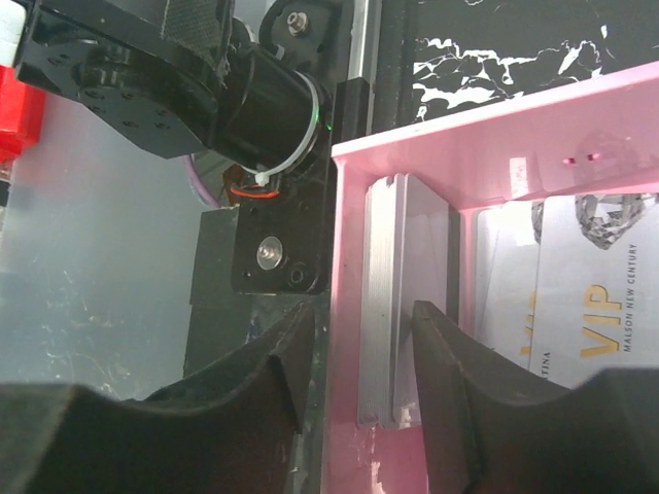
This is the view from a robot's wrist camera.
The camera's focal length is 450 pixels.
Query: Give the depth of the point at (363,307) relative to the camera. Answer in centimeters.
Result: 14.4cm.
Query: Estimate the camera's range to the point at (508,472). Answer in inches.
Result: 2.1in.
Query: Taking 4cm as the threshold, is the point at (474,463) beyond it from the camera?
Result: Yes.
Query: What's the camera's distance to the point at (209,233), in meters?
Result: 0.312m.
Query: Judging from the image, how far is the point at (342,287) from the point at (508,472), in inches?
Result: 3.6in.
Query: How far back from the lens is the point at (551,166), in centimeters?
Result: 14.0cm.
